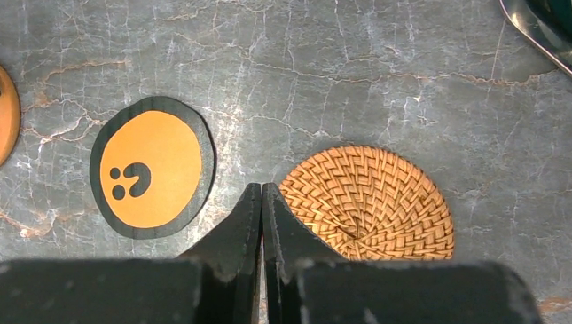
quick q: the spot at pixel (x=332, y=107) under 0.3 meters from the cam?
Yes.

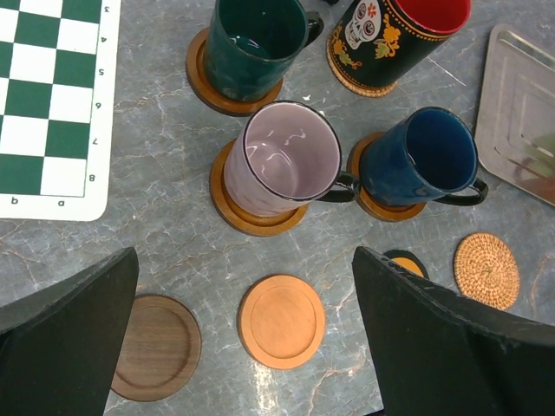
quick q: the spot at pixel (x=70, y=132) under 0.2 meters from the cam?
No.

